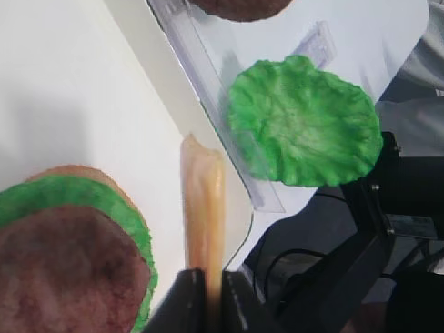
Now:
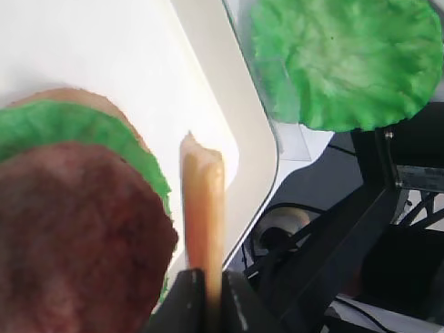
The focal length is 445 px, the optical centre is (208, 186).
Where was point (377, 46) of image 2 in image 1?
[328, 120]
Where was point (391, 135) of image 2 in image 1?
[377, 187]
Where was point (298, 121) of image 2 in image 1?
[275, 179]
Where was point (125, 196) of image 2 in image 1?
[106, 243]
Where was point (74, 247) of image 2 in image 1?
[65, 280]
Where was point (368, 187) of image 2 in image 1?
[362, 234]
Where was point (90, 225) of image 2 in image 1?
[78, 264]
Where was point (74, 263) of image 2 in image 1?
[65, 292]
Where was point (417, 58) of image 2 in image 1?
[359, 129]
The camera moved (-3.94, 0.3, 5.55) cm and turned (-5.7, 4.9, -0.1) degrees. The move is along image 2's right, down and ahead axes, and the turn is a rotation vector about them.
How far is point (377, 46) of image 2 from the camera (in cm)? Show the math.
In image 1: (328, 120)
Lens distortion: small
Corrected for the turn = (328, 120) rotated by (5.7, -4.9, 0.1) degrees = (290, 76)
Shift in x = 290 - 377 = -87 px
Pixels from centre = 290 - 208 = 82 px
Depth = (focal length × move right - pixels from centre × move ahead) / shift = (445 × (-3.94) - 82 × 5.55) / (-87) = (-1753.3 - 455.1) / (-87) = -2208.4 / (-87) = 25.4 cm
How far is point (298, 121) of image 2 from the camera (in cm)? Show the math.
In image 1: (275, 179)
Lens distortion: small
Corrected for the turn = (275, 179) rotated by (5.7, -4.9, 0.1) degrees = (237, 135)
Shift in x = 237 - 298 = -61 px
Pixels from centre = 237 - 208 = 29 px
Depth = (focal length × move right - pixels from centre × move ahead) / shift = (445 × (-3.94) - 29 × 5.55) / (-61) = (-1753.3 - 160.95) / (-61) = -1914.25 / (-61) = 31.4 cm
